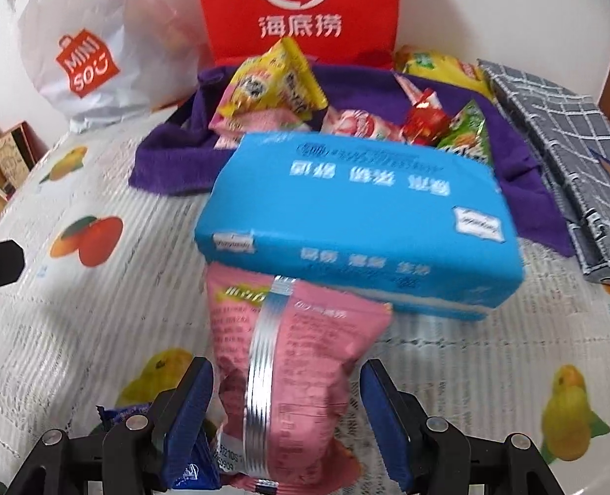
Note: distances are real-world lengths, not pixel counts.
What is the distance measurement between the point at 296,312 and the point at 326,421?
4.1 centimetres

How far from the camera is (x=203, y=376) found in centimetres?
9.4

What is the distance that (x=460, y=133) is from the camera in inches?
8.43

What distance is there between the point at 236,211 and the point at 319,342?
0.223 ft

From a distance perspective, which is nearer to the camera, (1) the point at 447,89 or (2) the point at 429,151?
(2) the point at 429,151

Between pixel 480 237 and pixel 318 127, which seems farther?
pixel 318 127

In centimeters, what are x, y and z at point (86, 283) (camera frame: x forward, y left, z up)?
(17.9, 15.9, -2.1)

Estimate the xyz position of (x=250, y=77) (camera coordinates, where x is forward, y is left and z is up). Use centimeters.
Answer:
(20.4, 3.9, 13.1)

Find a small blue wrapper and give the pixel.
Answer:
[191,468]

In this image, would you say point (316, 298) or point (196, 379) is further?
point (316, 298)

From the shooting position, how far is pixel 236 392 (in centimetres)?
9.8

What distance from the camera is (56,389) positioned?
4.98 inches

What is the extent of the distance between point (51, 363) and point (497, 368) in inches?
11.01

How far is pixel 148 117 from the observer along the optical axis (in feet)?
1.105

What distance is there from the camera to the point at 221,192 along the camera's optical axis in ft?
0.460

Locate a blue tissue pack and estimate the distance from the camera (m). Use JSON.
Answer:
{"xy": [358, 227], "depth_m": 0.125}

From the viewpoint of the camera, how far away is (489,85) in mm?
307

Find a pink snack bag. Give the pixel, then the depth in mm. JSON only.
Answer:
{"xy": [299, 394], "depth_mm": 92}

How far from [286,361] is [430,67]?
390 millimetres

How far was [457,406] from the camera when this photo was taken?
126 mm
